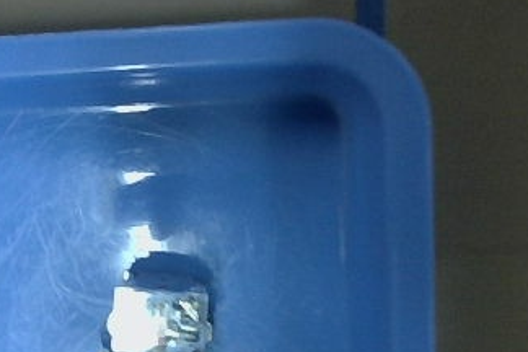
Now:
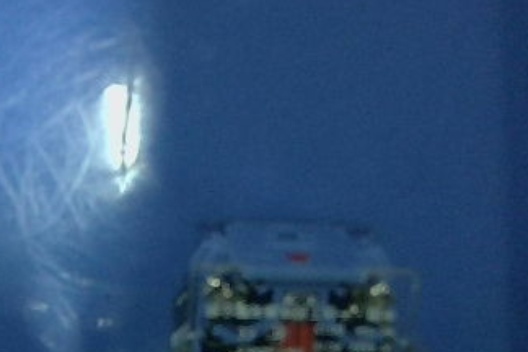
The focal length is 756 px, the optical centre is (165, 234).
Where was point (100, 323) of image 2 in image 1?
[76, 313]
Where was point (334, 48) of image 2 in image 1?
[201, 198]
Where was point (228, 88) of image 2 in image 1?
[149, 210]
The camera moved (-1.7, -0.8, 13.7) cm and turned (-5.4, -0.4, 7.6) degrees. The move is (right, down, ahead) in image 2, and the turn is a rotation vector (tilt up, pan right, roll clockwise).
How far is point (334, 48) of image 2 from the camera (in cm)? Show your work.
Match in image 1: (201, 198)
Lens distortion: small
Without the rotation = (201, 198) rotated by (5.4, 0.4, -7.6) degrees = (197, 121)
Parallax in x = 197 - 334 = -137 px
Pixels from centre = 197 - 165 = 32 px
Depth = (focal length * move right - pixels from centre * move ahead) / parallax = (756 * (-1.7) - 32 * 13.7) / (-137) = (-1285.2 - 438.4) / (-137) = -1723.6 / (-137) = 12.6 cm
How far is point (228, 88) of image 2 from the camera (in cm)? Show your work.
Match in image 1: (149, 210)
Lens distortion: small
Without the rotation = (149, 210) rotated by (5.4, 0.4, -7.6) degrees = (146, 140)
Parallax in x = 146 - 228 = -82 px
Pixels from centre = 146 - 165 = -19 px
Depth = (focal length * move right - pixels from centre * move ahead) / parallax = (756 * (-1.7) - (-19) * 13.7) / (-82) = (-1285.2 - (-260.3)) / (-82) = -1024.9 / (-82) = 12.5 cm
